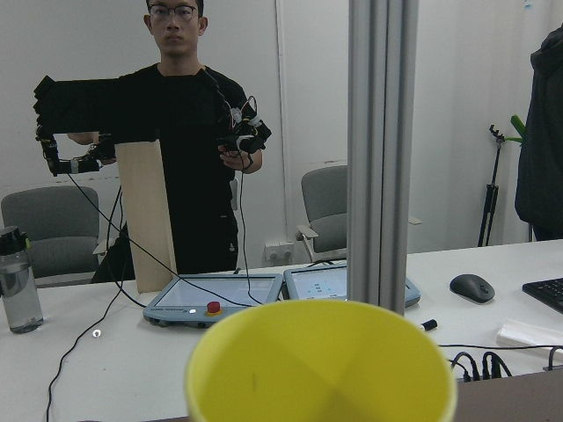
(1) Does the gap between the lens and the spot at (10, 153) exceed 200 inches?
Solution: no
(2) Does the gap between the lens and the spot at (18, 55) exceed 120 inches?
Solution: no
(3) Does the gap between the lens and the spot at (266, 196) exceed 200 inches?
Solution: no
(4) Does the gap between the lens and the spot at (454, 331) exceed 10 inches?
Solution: yes
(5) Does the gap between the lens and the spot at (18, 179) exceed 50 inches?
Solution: yes
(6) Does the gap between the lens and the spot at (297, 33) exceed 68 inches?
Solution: yes
